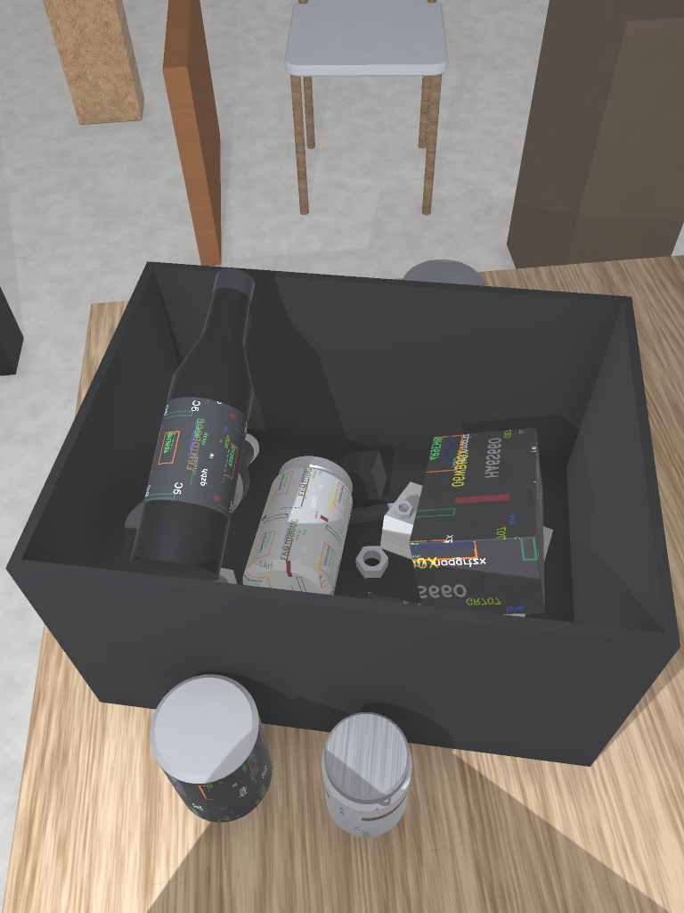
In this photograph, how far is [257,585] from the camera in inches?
24.94

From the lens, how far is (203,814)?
0.572 meters

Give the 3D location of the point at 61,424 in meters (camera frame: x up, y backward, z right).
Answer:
(0.078, -1.908, -0.689)

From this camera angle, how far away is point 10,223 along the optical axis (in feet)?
7.968

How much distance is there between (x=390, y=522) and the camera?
63.5cm

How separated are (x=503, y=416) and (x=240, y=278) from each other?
29.2 centimetres

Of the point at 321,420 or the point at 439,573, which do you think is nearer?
the point at 439,573

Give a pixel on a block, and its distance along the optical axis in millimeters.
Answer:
(365,474), 731 millimeters

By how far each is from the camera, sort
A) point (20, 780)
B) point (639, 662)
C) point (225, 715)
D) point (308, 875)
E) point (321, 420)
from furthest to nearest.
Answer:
point (20, 780) > point (321, 420) > point (308, 875) > point (225, 715) > point (639, 662)

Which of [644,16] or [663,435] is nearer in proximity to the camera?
[663,435]

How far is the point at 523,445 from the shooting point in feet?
2.068

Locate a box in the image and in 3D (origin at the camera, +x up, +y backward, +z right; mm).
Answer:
[481, 524], at (-48, -543, 97)

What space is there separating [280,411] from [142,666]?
0.299 meters

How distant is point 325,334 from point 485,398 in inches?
6.38

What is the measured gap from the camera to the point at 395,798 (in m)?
0.521

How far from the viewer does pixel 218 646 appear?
0.526 meters

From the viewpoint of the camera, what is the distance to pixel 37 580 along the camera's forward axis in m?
0.484

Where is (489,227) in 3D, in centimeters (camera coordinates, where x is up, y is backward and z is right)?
(69.5, -236.6, 44.8)

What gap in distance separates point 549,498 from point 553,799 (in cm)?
28.1
